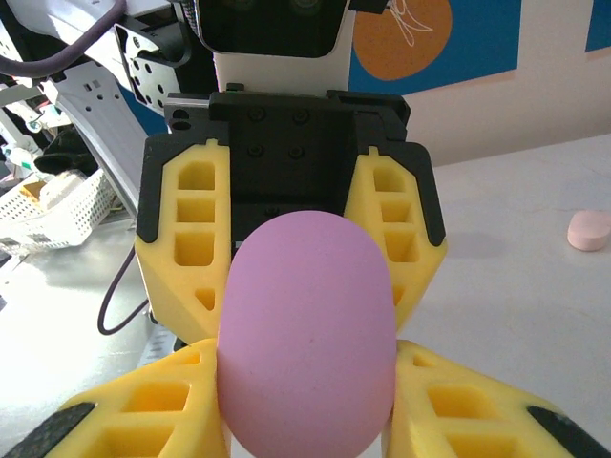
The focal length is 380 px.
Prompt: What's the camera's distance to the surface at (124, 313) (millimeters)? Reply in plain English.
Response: About 578 mm from the camera.

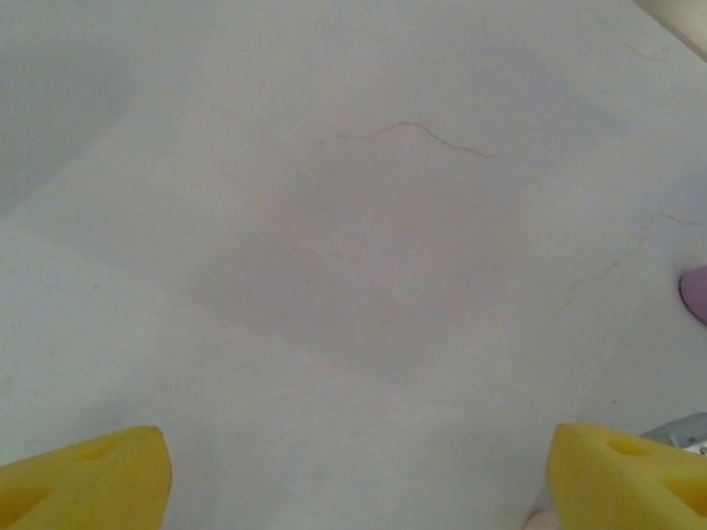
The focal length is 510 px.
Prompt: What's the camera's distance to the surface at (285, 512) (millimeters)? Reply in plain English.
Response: About 218 mm from the camera.

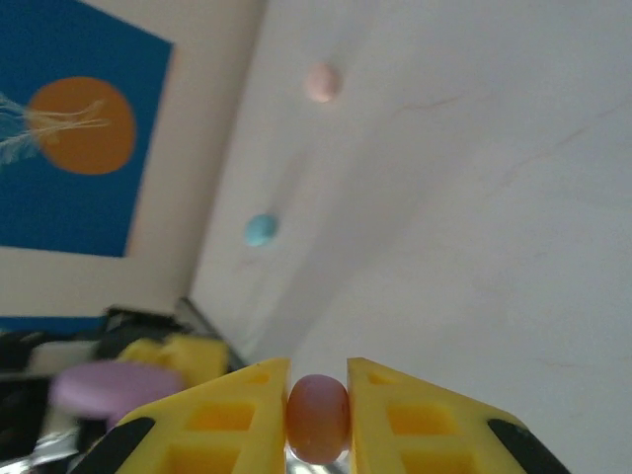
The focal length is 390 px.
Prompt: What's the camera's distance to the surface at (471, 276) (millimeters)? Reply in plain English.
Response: About 352 mm from the camera.

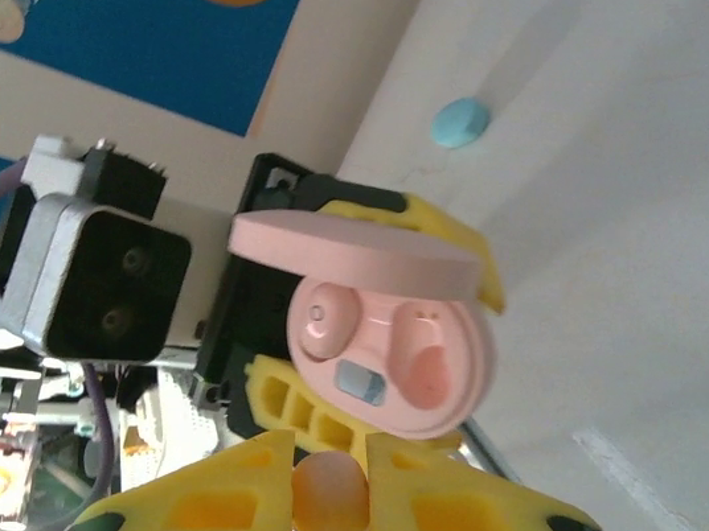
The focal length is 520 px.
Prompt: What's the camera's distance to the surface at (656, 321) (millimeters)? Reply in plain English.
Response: About 348 mm from the camera.

